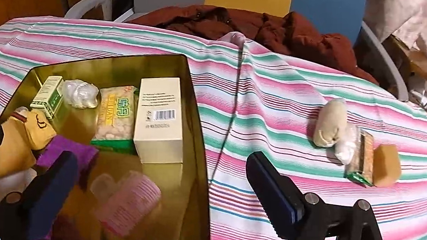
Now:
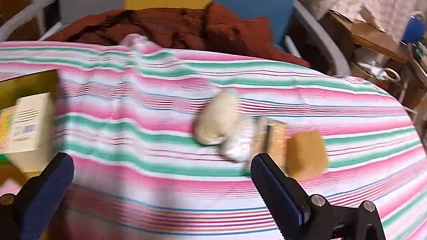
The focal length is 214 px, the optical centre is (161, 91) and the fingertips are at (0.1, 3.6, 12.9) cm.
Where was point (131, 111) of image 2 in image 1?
[259, 108]
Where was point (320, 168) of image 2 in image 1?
[395, 179]
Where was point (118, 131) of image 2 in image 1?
[248, 126]
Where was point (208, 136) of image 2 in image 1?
[325, 139]
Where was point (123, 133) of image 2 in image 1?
[255, 129]
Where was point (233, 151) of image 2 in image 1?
[343, 154]
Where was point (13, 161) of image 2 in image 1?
[142, 150]
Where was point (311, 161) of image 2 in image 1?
[390, 171]
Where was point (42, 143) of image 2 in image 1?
[185, 132]
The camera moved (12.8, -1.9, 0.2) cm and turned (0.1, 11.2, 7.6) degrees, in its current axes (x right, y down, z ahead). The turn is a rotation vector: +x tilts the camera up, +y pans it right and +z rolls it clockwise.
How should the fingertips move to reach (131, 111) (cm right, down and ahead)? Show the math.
In image 1: (259, 108)
Lens distortion: too large to triangulate
Estimated depth ≈ 30.5 cm
Right of the camera ≈ -4.3 cm
Down from the camera ≈ 3.0 cm
From the fingertips = (right, down, depth) − fingertips = (-4.3, 3.0, 30.5) − (0.1, 3.6, 12.9) = (-4.4, -0.6, 17.6) cm
Is that point where the fingertips would close? no
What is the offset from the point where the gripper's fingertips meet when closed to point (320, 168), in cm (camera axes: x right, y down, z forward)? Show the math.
In image 1: (395, 179)
Lens distortion: too large to triangulate
Estimated depth ≈ 21.3 cm
Right of the camera ≈ 21.3 cm
Down from the camera ≈ 10.4 cm
From the fingertips = (right, down, depth) − fingertips = (21.3, 10.4, 21.3) − (0.1, 3.6, 12.9) = (21.2, 6.8, 8.4) cm
Is that point where the fingertips would close? no
